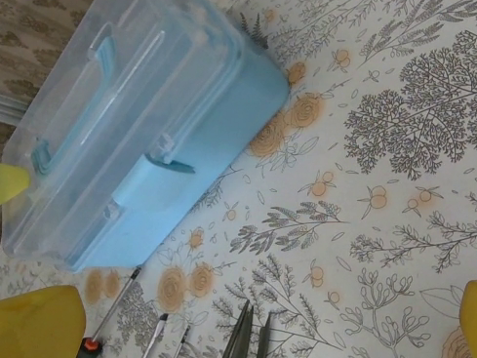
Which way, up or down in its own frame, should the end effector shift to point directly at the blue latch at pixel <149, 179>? down
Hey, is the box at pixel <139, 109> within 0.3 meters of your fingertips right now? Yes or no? yes
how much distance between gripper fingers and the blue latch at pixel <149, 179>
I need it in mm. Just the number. 222
